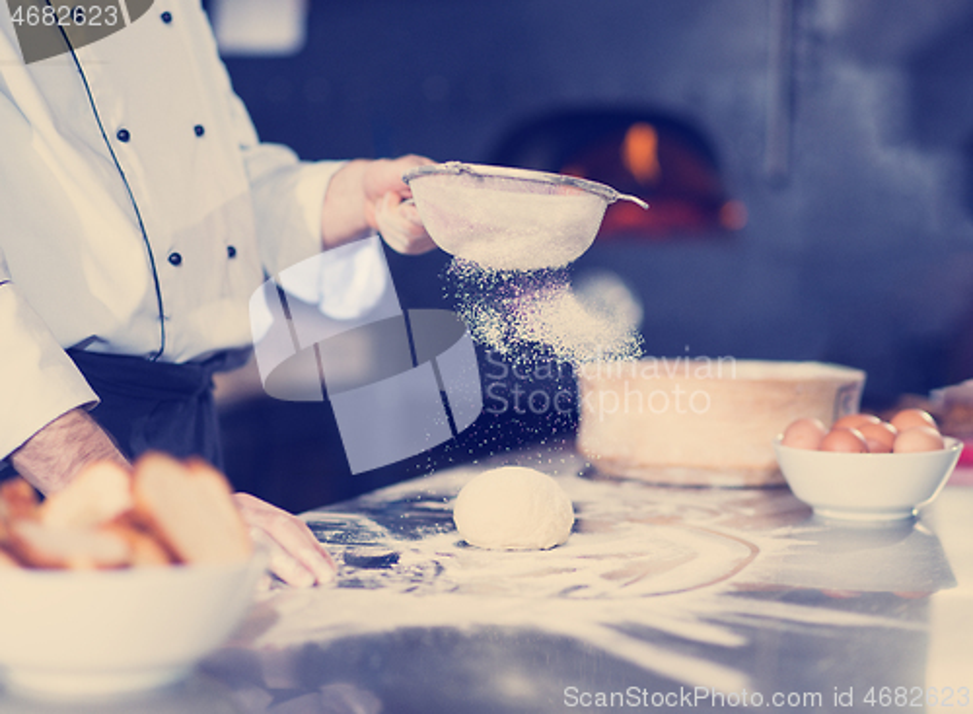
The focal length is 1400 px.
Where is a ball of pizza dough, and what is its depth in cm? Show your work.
Location: (514, 510)
Edges: (454, 508), (573, 512)
Size in the image = √((573 − 454)² + (512 − 508)²) = 119 px
Physical size ≈ 11.1 cm
Distance = focal length × physical size ÷ size in the image = 1400 × 11.1 ÷ 119 = 130.6 cm
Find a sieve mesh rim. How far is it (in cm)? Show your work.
Location: (514, 178)
Edges: (407, 172), (627, 197)
Size in the image = √((627 − 407)² + (197 − 172)²) = 221 px
Physical size ≈ 21.1 cm
Distance = focal length × physical size ÷ size in the image = 1400 × 21.1 ÷ 221 = 133.7 cm
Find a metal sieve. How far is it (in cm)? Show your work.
Location: (510, 213)
Edges: (415, 201), (647, 207)
Size in the image = √((647 − 415)² + (207 − 201)²) = 232 px
Physical size ≈ 22.7 cm
Distance = focal length × physical size ÷ size in the image = 1400 × 22.7 ÷ 232 = 137.0 cm
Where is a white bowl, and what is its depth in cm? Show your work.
Location: (866, 481)
Edges: (787, 481), (948, 479)
Size in the image = √((948 − 787)² + (481 − 479)²) = 161 px
Physical size ≈ 16.1 cm
Distance = focal length × physical size ÷ size in the image = 1400 × 16.1 ÷ 161 = 140.0 cm
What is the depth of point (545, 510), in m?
1.309
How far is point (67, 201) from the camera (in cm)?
142.8
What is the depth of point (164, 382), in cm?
153.3
